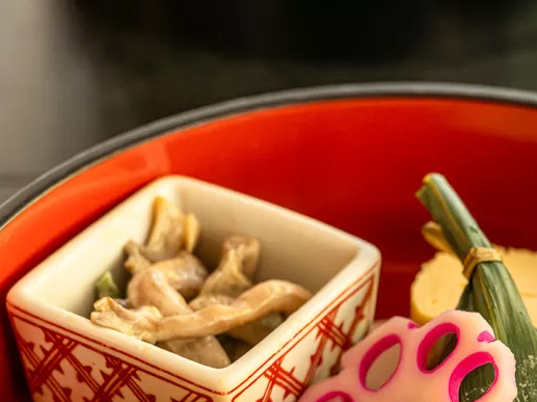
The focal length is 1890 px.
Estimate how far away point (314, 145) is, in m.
0.365
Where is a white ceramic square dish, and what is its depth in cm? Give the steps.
Pixel: (169, 380)
Opposite edges: (23, 360), (377, 284)
Apparent size = sqrt((377 - 23)**2 + (360 - 284)**2) = 362 px
Real size ~ 6.3 cm
Depth = focal length * real size / apparent size = 1890 * 6.3 / 362 = 32.9 cm
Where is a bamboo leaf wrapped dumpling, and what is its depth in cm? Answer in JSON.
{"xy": [536, 369], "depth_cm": 32.6}
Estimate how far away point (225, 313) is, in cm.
33.1
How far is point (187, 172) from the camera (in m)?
0.360
